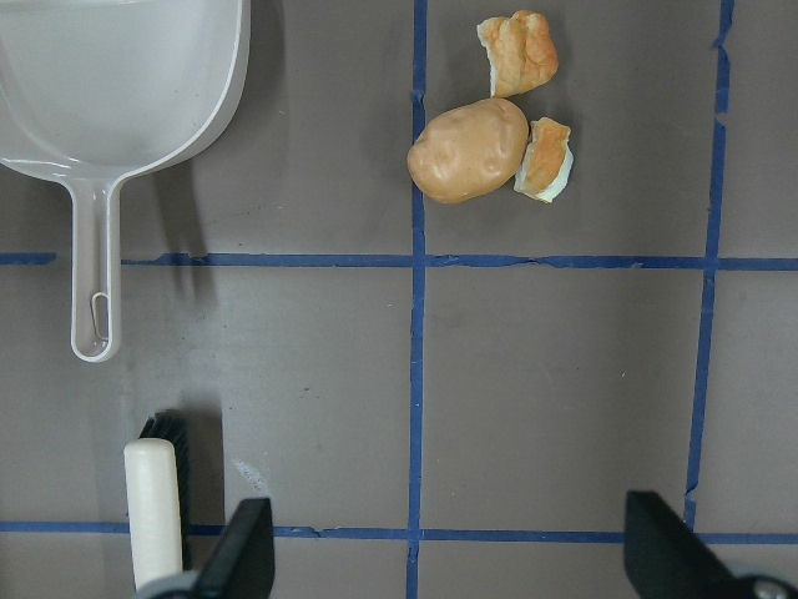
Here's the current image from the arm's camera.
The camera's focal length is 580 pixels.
Q: Is the gripper's horizontal pixel coordinate smaller or larger than the cream dustpan located at <120, 87>'s, when x is measured from the left edge of the camera image? Answer in JSON.
A: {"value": "larger"}
Q: Which side of the image centre has room free of the brush handle located at <151, 471>, right or left? Answer in JSON.
A: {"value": "right"}
Q: Which side edge of the frame is the dustpan handle located at <95, 199> closest to: right or left? Answer in JSON.
A: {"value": "left"}
Q: Suppose the brush handle located at <151, 471> gets flicked horizontally so it crosses the whole picture before leaving. Does it go left or right? Answer in JSON.
A: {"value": "right"}
